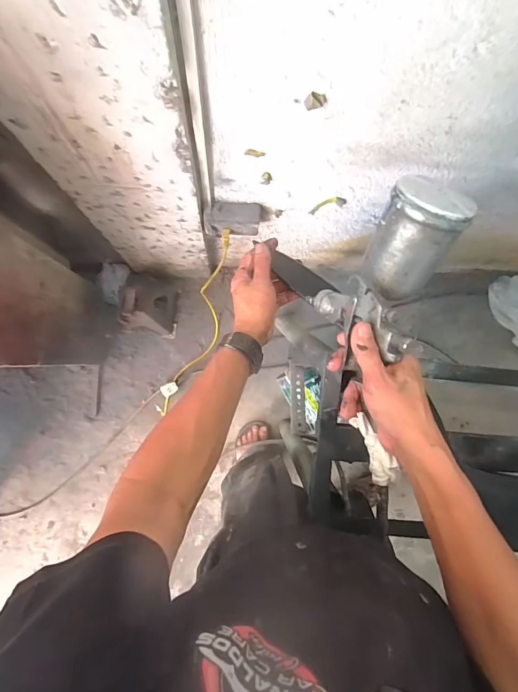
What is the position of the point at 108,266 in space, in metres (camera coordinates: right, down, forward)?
(-0.486, -0.255, 1.208)

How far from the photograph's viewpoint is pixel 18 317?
745 millimetres

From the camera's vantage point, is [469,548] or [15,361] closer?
[469,548]

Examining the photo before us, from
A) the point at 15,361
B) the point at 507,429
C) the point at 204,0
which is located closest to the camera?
the point at 204,0

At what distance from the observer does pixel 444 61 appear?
17.30 inches

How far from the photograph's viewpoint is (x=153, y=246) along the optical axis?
0.97 metres

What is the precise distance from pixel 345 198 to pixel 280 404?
2.342ft

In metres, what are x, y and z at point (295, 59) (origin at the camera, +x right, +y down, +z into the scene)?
(0.043, -0.341, 0.446)

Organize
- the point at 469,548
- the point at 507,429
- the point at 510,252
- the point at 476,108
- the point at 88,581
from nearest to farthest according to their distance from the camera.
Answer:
the point at 88,581 < the point at 469,548 < the point at 476,108 < the point at 510,252 < the point at 507,429

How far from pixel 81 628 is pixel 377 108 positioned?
0.63m

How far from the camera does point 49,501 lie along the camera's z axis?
4.107ft

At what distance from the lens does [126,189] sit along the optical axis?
0.68 metres

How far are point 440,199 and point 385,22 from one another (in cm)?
21.9

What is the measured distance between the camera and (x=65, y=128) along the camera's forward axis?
513 mm

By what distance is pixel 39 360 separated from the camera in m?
0.81

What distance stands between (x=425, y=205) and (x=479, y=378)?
0.33 metres

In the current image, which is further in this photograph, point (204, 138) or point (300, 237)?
point (300, 237)

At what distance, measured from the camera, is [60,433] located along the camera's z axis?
1.25 meters

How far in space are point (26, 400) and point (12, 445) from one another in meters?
0.18

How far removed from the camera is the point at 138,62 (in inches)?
15.97

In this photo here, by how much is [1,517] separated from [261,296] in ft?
4.24

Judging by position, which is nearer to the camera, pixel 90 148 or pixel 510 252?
pixel 90 148

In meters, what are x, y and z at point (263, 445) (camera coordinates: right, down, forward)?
(0.013, 0.326, 1.228)
